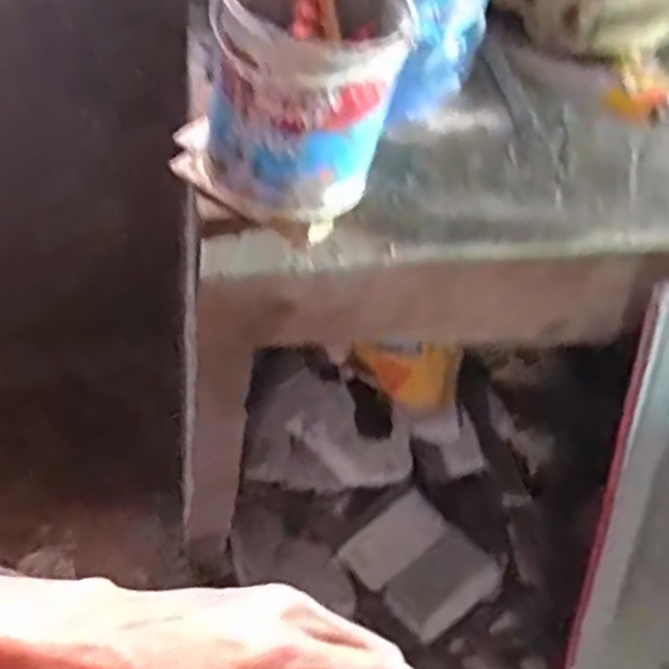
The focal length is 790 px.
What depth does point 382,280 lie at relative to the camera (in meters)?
0.924

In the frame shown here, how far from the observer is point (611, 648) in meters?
1.398

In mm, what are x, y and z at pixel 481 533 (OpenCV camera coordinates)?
(306, 420, 1695)

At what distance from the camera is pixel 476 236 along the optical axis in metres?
0.902

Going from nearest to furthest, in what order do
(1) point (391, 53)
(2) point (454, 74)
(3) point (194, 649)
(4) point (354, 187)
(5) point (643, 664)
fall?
1. (3) point (194, 649)
2. (1) point (391, 53)
3. (4) point (354, 187)
4. (2) point (454, 74)
5. (5) point (643, 664)

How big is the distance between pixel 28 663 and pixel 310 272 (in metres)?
0.611

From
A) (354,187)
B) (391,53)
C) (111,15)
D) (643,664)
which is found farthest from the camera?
(643,664)

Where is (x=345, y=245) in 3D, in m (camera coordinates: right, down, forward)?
(0.010, -0.094, 0.868)

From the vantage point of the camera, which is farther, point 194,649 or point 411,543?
point 411,543

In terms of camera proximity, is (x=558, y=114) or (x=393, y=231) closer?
(x=393, y=231)

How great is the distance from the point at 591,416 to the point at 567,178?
89.9 centimetres

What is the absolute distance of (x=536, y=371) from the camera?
1.801 m

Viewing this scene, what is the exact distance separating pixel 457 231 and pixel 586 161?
196 mm

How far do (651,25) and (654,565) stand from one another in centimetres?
80.3

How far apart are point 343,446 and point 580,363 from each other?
0.580 meters

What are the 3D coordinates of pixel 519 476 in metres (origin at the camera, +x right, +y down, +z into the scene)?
(0.403, 0.317, 1.798)

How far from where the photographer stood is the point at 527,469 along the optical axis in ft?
5.869

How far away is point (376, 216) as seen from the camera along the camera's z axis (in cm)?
85.9

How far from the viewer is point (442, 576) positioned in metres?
1.482

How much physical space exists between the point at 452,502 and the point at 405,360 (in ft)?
1.573

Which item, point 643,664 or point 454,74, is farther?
point 643,664

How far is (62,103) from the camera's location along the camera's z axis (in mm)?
1184

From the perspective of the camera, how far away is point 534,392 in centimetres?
180.1
